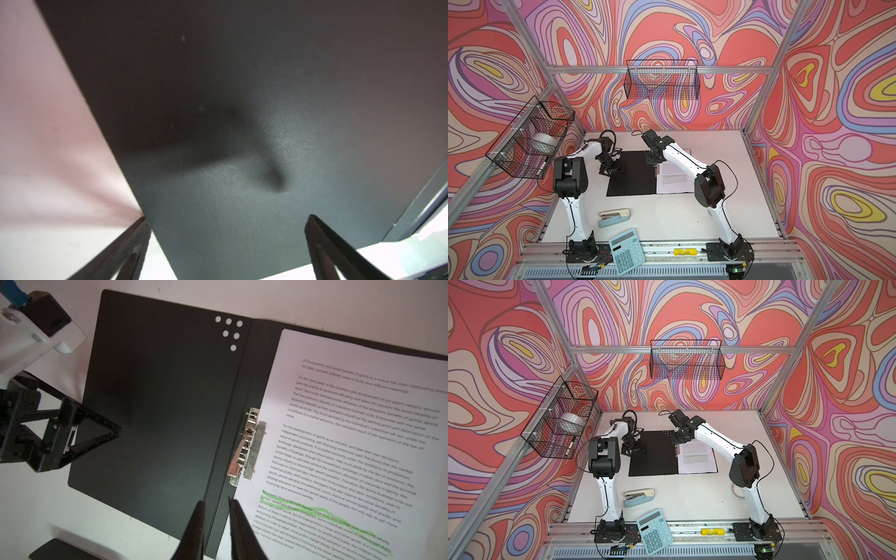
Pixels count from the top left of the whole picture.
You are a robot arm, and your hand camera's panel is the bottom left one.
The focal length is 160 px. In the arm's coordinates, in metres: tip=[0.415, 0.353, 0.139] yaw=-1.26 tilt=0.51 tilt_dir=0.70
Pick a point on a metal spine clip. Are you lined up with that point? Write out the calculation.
Metal spine clip: at (247, 450)
Going straight down, the gripper lands at: (232, 458)
Error right in the image ≈ 0.019 m
Error up in the image ≈ 0.012 m
Image right, in the arm's axes = (cos(yaw), sin(yaw)) = (cos(-1.26), sin(-1.26)) = (0.306, -0.952)
Image up, in the arm's axes = (-sin(yaw), cos(yaw)) = (0.952, 0.306)
Move = error right · image right + error up · image up = 0.019 · (0.306, -0.952) + 0.012 · (0.952, 0.306) = (0.017, -0.014) m
Target = tip + move = (0.415, 0.353) + (0.017, -0.014) = (0.432, 0.339) m
Distance to move = √(0.017² + (-0.014)²) = 0.022 m
Lined up (within 0.02 m)? 0.022 ≥ 0.02, so no
